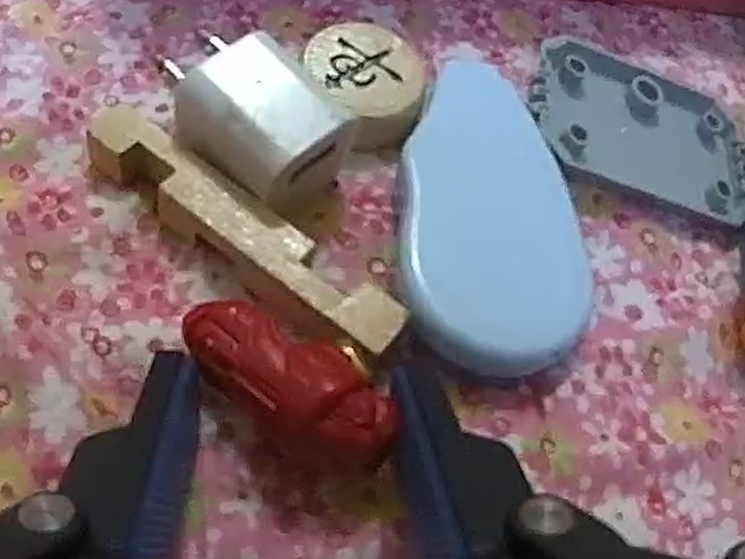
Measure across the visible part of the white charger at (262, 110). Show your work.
Physical size ≈ 2.7 cm
Edge pixels: (211, 165), (303, 67)
Apparent size = sqrt((303 - 211)^2 + (165 - 67)^2) = 134 px
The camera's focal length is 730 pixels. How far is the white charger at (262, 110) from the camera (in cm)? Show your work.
Distance = focal length * physical size / apparent size = 730 * 2.7 / 134 = 14.7 cm
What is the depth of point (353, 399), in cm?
11.2
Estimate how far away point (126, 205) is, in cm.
15.1
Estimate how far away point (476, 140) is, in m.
0.155
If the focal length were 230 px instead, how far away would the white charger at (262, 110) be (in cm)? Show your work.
Distance = focal length * physical size / apparent size = 230 * 2.7 / 134 = 4.6 cm
